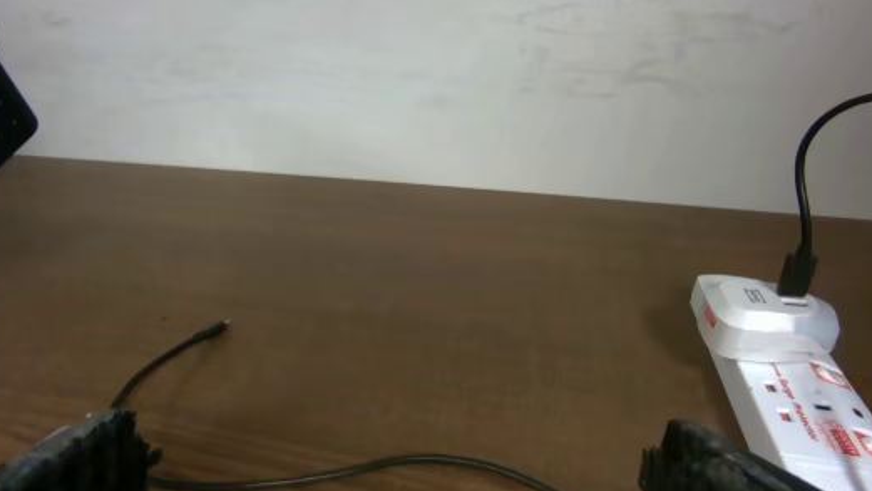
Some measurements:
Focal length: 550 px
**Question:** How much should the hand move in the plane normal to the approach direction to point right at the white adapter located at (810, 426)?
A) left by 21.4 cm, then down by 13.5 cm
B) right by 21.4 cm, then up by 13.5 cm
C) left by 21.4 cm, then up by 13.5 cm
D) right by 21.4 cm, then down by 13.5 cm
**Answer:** D

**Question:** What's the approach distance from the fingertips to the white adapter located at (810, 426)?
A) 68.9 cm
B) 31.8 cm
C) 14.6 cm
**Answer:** C

